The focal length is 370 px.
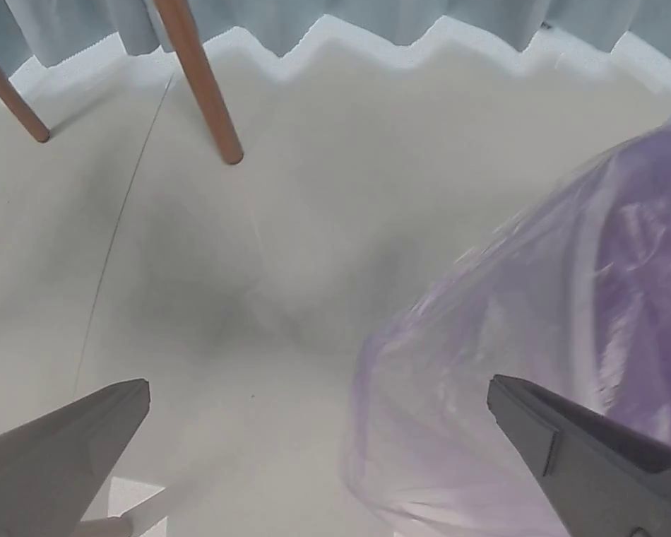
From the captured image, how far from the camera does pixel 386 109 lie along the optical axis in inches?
18.42

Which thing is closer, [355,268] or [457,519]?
[457,519]

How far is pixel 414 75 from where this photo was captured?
493 mm

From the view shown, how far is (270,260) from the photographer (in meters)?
0.389

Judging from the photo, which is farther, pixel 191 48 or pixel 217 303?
pixel 217 303

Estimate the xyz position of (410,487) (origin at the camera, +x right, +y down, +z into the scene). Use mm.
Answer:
(66, 193, 303)

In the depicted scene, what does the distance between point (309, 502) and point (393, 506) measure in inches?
2.82

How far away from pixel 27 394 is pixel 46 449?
40.6cm

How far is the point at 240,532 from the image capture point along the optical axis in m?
0.287

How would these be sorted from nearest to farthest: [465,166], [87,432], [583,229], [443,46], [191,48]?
[87,432] → [583,229] → [191,48] → [465,166] → [443,46]

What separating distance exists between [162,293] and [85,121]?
33.9 cm

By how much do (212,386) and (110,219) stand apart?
24.5 cm

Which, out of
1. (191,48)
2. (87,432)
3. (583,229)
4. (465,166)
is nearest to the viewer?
(87,432)

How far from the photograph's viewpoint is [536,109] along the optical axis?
46.8 cm

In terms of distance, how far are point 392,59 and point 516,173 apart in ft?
0.854

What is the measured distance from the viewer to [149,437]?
1.050 feet

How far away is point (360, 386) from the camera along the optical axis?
34.1 cm

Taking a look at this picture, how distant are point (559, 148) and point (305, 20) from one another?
16.68 inches

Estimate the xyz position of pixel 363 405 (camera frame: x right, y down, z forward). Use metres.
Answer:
(0.026, 0.127, 0.334)

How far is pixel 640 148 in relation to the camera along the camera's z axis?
14.5 centimetres

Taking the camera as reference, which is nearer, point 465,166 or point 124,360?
point 124,360

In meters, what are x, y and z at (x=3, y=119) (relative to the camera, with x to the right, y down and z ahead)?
(-0.609, -0.249, 0.475)

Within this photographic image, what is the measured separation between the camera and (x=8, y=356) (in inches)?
13.32
